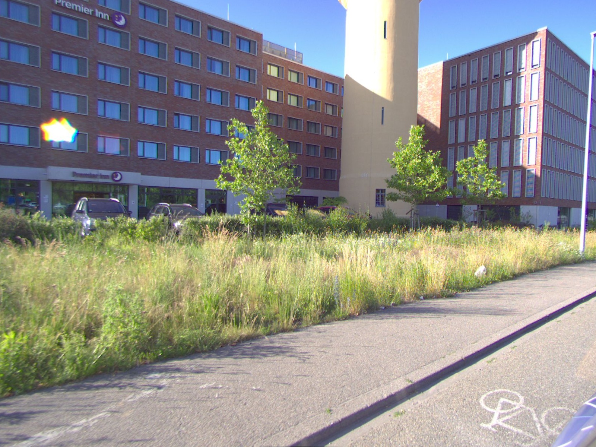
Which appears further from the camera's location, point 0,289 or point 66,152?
point 66,152

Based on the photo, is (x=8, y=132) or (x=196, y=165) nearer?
(x=8, y=132)

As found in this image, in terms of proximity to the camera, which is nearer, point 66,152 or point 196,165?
point 66,152

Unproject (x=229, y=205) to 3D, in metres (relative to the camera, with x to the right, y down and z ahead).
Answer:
(-7.28, -1.79, 39.26)

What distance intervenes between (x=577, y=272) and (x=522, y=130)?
1448 inches

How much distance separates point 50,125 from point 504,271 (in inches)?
1305

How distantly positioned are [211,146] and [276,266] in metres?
33.6

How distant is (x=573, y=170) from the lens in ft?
148

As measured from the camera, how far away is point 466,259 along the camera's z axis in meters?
9.93

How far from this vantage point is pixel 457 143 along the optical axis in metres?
47.0

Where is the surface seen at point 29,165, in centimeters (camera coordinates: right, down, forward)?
(-2077, -435, 2874)

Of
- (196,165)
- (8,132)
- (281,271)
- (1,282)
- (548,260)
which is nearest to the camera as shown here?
(1,282)

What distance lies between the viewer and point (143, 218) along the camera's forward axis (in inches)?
528

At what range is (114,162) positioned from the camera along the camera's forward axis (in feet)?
106

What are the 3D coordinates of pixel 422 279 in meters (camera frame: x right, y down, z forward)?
(2.57, 1.11, 7.64)

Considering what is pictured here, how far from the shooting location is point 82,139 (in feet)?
101

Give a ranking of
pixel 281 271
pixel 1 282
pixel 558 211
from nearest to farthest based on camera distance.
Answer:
pixel 1 282
pixel 281 271
pixel 558 211

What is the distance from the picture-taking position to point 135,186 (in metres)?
33.5

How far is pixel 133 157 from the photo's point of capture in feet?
109

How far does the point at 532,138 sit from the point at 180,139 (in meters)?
37.4

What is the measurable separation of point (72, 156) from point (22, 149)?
3279 mm

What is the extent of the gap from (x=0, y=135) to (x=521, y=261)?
113 feet

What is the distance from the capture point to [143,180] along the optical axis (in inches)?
1335
